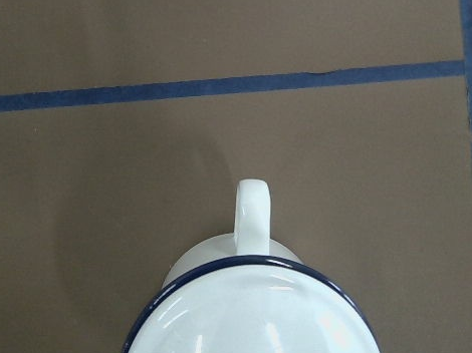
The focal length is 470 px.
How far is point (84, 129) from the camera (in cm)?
27.9
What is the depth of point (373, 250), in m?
0.29
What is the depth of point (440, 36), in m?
0.29
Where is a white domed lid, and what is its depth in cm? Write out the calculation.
Location: (247, 326)
Endpoints: (134, 327), (368, 327)
Size in the image = 368 - 134 = 234 px
Physical size: about 9.1 cm
Distance = focal length * physical size / size in the image = 470 * 9.1 / 234 = 18.3 cm
